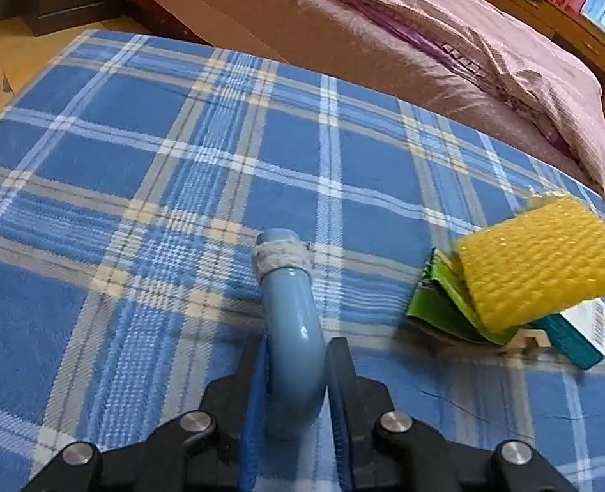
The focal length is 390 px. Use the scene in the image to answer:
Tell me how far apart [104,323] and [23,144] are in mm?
115

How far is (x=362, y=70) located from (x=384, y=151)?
70.9 cm

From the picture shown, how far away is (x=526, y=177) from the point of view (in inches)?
12.18

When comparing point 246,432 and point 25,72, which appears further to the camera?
point 25,72

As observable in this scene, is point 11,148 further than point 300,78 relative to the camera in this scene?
No

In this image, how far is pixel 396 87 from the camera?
0.827 meters

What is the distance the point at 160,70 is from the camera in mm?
235

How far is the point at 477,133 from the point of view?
324 mm

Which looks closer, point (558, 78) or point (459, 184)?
point (459, 184)

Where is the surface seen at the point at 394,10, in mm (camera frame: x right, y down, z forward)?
(220, -562, 802)

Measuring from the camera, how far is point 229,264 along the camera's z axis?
16.0 cm

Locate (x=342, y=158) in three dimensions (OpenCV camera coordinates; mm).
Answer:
(24, -52, 230)

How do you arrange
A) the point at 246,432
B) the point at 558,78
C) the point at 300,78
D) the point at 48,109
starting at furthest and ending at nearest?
the point at 558,78 → the point at 300,78 → the point at 48,109 → the point at 246,432

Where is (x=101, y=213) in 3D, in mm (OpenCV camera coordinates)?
(-87, -14, 155)

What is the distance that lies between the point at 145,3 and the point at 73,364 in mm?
1602

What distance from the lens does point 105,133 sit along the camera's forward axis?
0.184 meters

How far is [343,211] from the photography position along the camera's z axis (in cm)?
20.2

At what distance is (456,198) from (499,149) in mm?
126

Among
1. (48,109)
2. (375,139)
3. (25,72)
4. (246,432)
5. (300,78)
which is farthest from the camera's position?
(25,72)

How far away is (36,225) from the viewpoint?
0.456 ft

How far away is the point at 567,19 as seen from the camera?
2.078 m

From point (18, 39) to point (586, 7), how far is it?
3930mm

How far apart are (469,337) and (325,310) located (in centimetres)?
6.3
